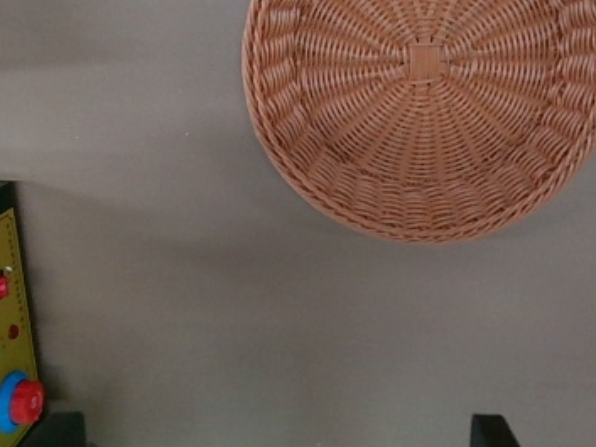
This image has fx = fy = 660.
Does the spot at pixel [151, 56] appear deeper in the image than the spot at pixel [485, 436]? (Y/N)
Y
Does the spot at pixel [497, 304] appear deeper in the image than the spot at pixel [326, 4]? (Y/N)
Y
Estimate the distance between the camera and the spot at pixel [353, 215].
Around 554 mm
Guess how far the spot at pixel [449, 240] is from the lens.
Around 547 mm
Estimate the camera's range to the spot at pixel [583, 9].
Around 485 mm
